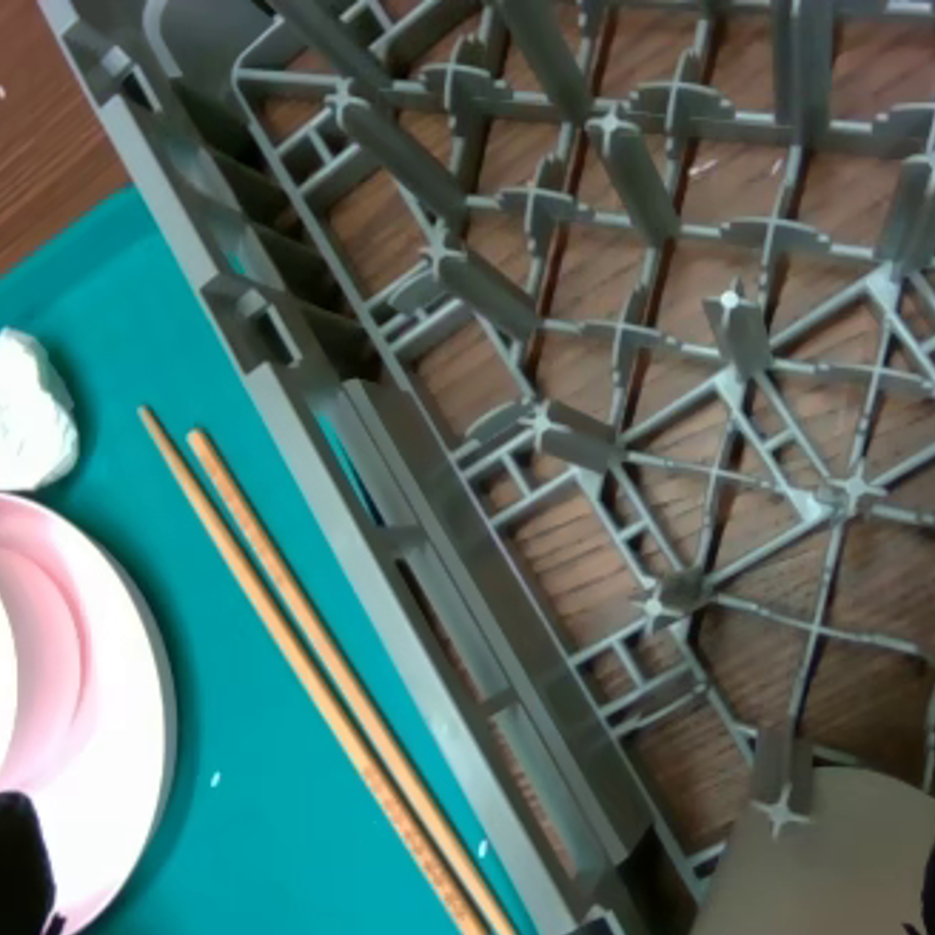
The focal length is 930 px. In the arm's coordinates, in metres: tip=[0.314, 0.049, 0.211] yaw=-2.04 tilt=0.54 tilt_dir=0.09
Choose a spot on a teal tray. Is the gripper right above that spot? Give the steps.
Teal tray: at (277, 922)
Going straight down, the gripper lands at: (685, 637)
Error right in the picture ≈ -0.152 m
Error up in the picture ≈ -0.116 m
Picture right, in the arm's axes = (cos(yaw), sin(yaw)) = (cos(-2.04), sin(-2.04)) = (-0.452, -0.892)
Picture up, in the arm's axes = (-sin(yaw), cos(yaw)) = (0.892, -0.452)
Move = error right × picture right + error up × picture up = -0.152 × (-0.452, -0.892) + (-0.116) × (0.892, -0.452) = (-0.035, 0.188) m
New position = tip + move = (0.314, 0.049) + (-0.035, 0.188) = (0.279, 0.237) m
Length of the move = √((-0.035)² + 0.188²) = 0.191 m
Lined up (within 0.02 m)? 0.191 ≥ 0.02, so no
